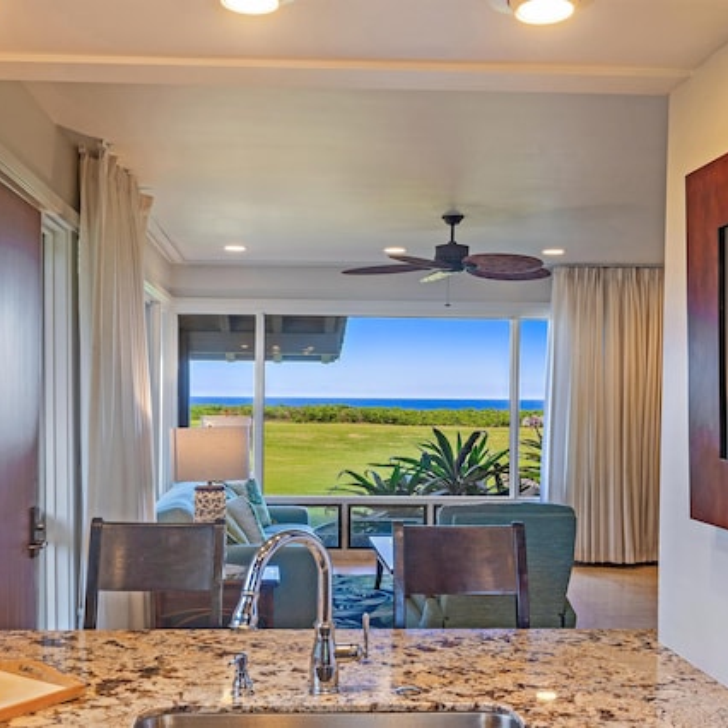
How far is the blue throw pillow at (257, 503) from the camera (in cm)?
609.8
